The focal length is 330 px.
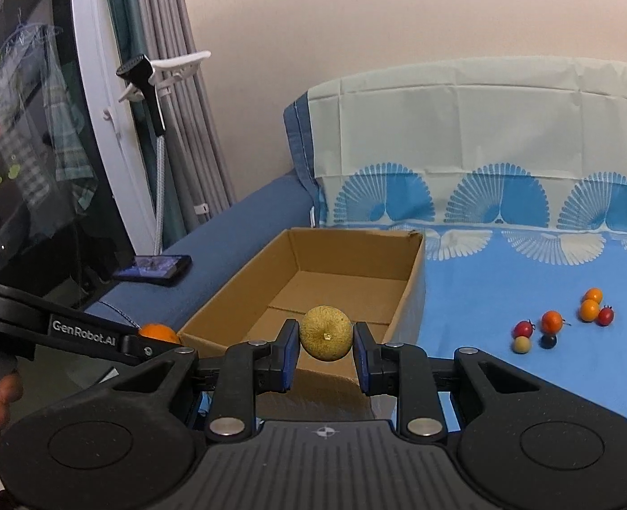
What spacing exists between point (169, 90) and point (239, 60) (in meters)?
0.309

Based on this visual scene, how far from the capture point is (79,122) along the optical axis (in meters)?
1.182

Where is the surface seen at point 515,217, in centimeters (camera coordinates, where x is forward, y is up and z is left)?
(70.5, 9.0, -48.8)

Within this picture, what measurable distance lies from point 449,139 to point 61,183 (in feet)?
5.281

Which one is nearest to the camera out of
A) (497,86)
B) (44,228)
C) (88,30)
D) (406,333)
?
(406,333)

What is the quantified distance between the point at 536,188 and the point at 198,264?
29.71 inches

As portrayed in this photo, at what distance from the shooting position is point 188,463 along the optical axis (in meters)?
0.046

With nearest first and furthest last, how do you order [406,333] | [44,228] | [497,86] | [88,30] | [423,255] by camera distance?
[406,333] < [423,255] < [497,86] < [88,30] < [44,228]

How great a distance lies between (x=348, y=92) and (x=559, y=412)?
34.42 inches

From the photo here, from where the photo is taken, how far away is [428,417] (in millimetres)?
60

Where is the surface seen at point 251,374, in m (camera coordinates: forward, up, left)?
(0.081, -0.030, 0.016)

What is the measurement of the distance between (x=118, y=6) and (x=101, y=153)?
55.8cm

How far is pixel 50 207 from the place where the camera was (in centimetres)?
125.2

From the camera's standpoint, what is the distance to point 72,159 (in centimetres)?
121.5

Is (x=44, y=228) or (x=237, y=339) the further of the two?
(x=44, y=228)

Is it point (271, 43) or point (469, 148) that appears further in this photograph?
point (271, 43)

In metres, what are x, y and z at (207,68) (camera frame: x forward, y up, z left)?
(1.094, 0.702, 0.410)

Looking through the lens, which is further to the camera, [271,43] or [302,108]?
[271,43]

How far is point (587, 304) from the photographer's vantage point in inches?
16.62

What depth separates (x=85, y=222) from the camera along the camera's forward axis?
1414 mm

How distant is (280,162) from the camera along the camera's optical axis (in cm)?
116.8

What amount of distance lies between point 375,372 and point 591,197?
2.735 ft

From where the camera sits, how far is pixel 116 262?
5.258ft
